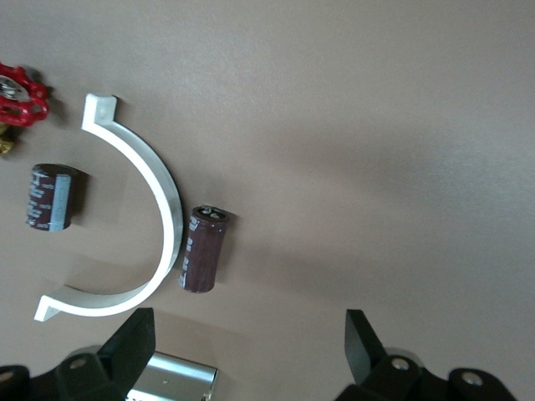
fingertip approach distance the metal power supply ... 11.0 centimeters.
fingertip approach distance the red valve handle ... 7.1 centimeters.
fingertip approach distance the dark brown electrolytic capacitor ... 7.7 centimeters.
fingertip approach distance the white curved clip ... 8.4 centimeters.
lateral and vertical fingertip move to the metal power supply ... 7.6 centimeters left; 10.2 centimeters down.
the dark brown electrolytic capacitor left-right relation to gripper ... Left.
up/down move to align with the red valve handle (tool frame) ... 13.4 centimeters up.
